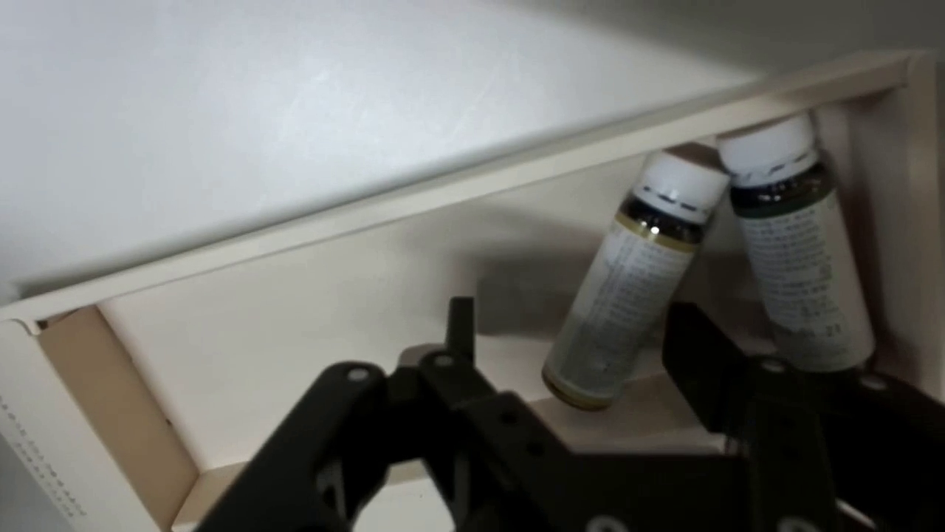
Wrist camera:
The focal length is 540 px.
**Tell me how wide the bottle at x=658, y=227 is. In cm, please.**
2.3 cm

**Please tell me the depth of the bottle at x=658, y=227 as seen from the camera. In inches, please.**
5.6 in

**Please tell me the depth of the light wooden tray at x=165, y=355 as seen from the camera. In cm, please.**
19.5 cm

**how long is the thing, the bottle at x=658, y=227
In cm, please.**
8.3 cm

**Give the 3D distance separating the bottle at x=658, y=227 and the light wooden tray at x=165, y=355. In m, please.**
0.173 m

